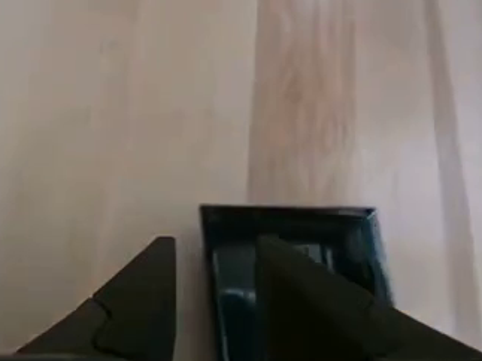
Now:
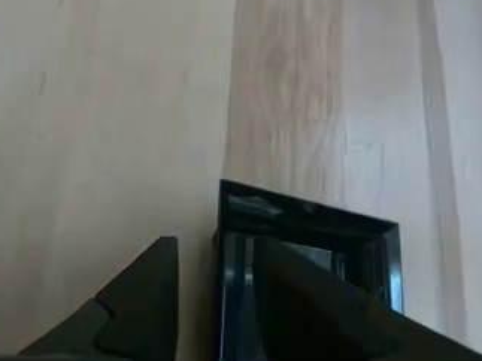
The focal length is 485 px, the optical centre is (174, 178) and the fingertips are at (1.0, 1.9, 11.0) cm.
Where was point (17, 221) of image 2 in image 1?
[65, 238]
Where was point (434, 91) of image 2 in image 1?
[446, 117]
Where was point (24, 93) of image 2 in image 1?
[72, 129]
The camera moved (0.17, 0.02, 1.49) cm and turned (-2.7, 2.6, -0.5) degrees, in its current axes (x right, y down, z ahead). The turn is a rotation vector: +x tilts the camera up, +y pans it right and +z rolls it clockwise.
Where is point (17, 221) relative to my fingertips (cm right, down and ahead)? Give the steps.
Same point in image 1: (65, 238)
Lens distortion: small
With the camera's turn undone = (65, 238) rotated by (2.7, -2.6, 0.5) degrees = (42, 214)
Disparity in x = 42 - 17 = 25 px
Pixels from centre = 42 - 174 = -132 px
Depth = (focal length × move right - pixels from centre × move ahead) / disparity = (485 × 0.17 - (-132) × 1.49) / 25 = (82.45 - (-196.68)) / 25 = 279.13 / 25 = 11.2 cm
Right of the camera = (x - centre x) × depth / focal length = (17 - 174) × 11.2 / 485 = -3.6 cm
Down from the camera = (y - centre y) × depth / focal length = (221 - 178) × 11.2 / 485 = 1.0 cm
Offset = (right, down, depth) - fingertips = (-3.6, 1.0, 11.2) - (1.0, 1.9, 11.0) = (-4.6, -0.9, 0.2) cm
Would the fingertips close on that exact spot? maybe
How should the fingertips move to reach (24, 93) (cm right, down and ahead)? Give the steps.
Same point in image 1: (72, 129)
Lens distortion: small
With the camera's turn undone = (72, 129) rotated by (2.7, -2.6, 0.5) degrees = (49, 104)
Disparity in x = 49 - 24 = 25 px
Pixels from centre = 49 - 174 = -125 px
Depth = (focal length × move right - pixels from centre × move ahead) / disparity = (485 × 0.17 - (-125) × 1.49) / 25 = (82.45 - (-186.25)) / 25 = 268.7 / 25 = 10.7 cm
Right of the camera = (x - centre x) × depth / focal length = (24 - 174) × 10.7 / 485 = -3.3 cm
Down from the camera = (y - centre y) × depth / focal length = (93 - 178) × 10.7 / 485 = -1.9 cm
Offset = (right, down, depth) - fingertips = (-3.3, -1.9, 10.7) - (1.0, 1.9, 11.0) = (-4.3, -3.8, -0.3) cm
Would the fingertips close on that exact spot? no
